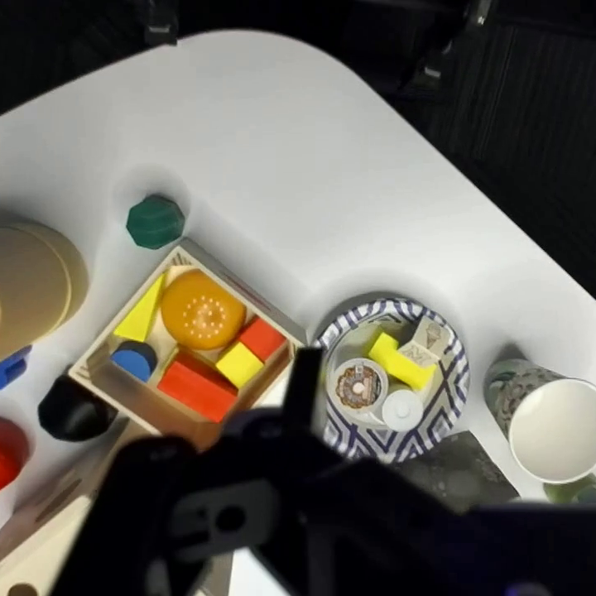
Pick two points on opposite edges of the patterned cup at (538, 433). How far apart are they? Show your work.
Real size: about 8.7 cm
Opposite edges: (526, 470), (559, 375)
Size in pixels = sqrt((559 - 526)^2 + (470 - 375)^2) = 101 px
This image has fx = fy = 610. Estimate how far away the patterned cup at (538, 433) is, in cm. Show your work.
Distance = focal length * real size / size in pixels = 610 * 8.7 / 101 = 52.5 cm
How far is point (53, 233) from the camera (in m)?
0.484
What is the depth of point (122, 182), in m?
0.500
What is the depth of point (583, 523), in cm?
9.3
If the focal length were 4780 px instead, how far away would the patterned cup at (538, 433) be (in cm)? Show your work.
Distance = focal length * real size / size in pixels = 4780 * 8.7 / 101 = 411.7 cm
